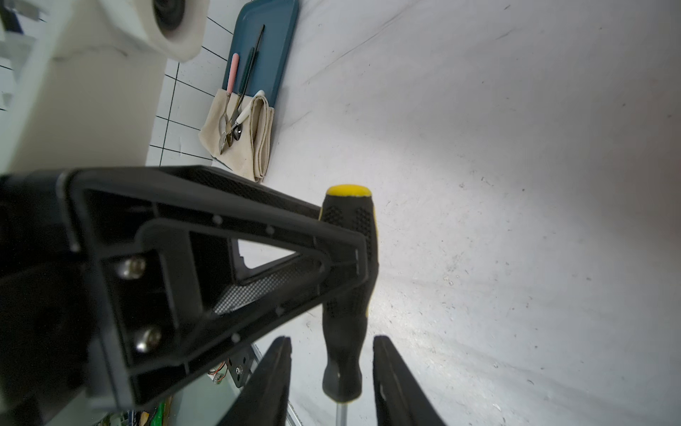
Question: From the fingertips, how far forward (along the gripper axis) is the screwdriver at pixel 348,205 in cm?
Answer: Roughly 2 centimeters.

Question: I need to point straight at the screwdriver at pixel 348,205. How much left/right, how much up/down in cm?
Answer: Move the gripper 1 centimeter to the right and 5 centimeters up.

